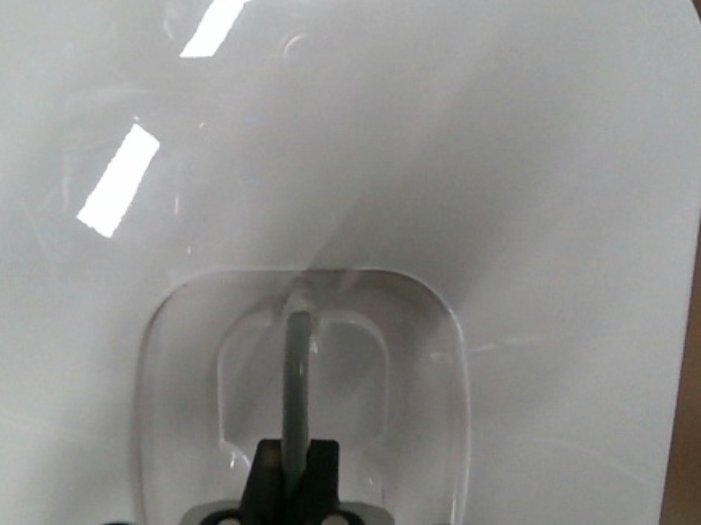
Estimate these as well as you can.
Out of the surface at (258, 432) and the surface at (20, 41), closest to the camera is the surface at (20, 41).
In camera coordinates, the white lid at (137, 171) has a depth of 6.4 inches.
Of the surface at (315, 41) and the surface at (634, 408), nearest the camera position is the surface at (315, 41).
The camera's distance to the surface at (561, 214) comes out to 6.8 inches.
